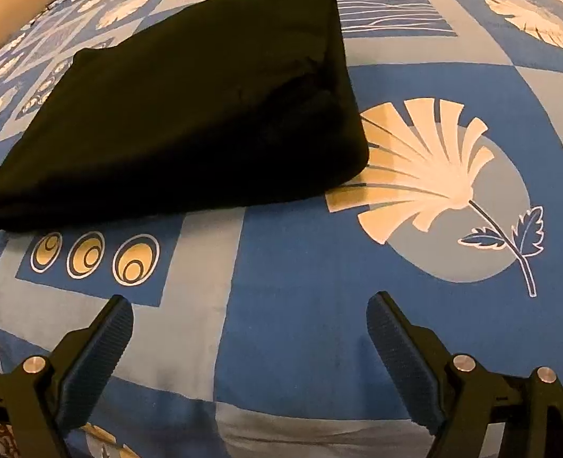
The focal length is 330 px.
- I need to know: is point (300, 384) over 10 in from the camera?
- no
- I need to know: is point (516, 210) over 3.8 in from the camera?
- yes
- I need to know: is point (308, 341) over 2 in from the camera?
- yes
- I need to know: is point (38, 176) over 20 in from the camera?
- no
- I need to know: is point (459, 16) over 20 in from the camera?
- no
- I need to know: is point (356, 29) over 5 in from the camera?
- yes
